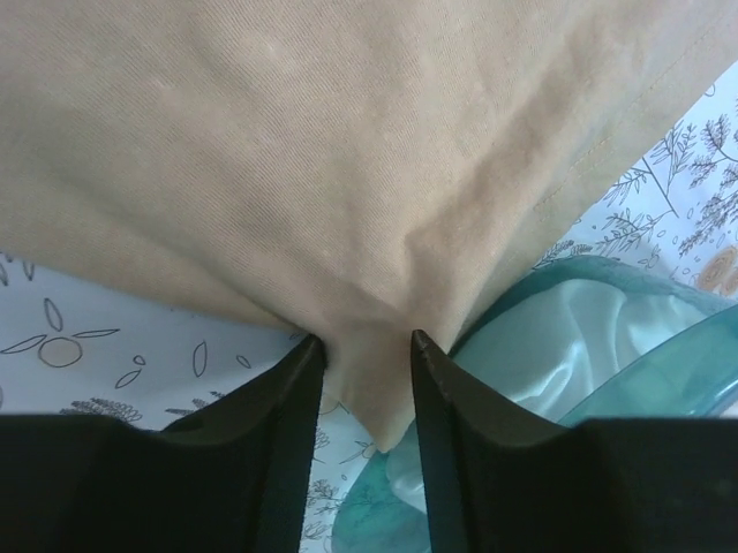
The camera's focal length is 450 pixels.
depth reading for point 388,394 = 161 millimetres
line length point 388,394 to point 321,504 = 81 millimetres
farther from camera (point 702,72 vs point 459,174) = Point 702,72
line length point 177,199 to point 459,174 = 82 millimetres
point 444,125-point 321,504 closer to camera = Point 444,125
